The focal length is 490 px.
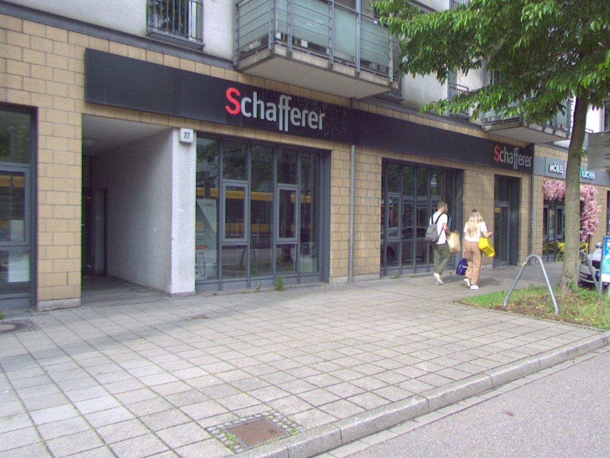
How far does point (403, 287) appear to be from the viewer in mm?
10539

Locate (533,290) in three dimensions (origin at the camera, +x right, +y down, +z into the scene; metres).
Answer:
(4.63, 1.20, 9.61)

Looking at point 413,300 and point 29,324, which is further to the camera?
point 413,300

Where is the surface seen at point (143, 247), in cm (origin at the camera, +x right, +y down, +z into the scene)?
(-324, 35, 998)

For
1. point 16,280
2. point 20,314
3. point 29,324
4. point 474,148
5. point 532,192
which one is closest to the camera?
point 29,324

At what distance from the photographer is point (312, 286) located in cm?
1057

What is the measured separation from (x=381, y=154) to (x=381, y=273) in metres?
2.98

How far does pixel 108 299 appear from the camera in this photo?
854 centimetres

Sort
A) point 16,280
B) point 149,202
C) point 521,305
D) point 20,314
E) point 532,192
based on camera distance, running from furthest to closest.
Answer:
point 532,192
point 149,202
point 521,305
point 16,280
point 20,314

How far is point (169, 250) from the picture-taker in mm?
8958

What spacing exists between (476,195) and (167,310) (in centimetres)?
1041

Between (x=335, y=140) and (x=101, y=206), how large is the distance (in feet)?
21.0

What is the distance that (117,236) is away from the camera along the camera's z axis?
1129 centimetres

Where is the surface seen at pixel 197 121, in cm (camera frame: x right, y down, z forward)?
(-195, -189, 898)

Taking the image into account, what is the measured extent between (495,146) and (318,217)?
22.8 feet

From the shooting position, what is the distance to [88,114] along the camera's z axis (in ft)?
26.1

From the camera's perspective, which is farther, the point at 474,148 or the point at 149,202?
the point at 474,148

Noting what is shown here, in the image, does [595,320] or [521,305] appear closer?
[595,320]

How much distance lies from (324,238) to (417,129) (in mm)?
3881

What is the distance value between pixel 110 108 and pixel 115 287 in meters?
3.61

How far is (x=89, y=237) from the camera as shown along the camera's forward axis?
1297 cm

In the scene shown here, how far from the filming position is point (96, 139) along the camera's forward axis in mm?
10433

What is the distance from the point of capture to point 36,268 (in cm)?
761
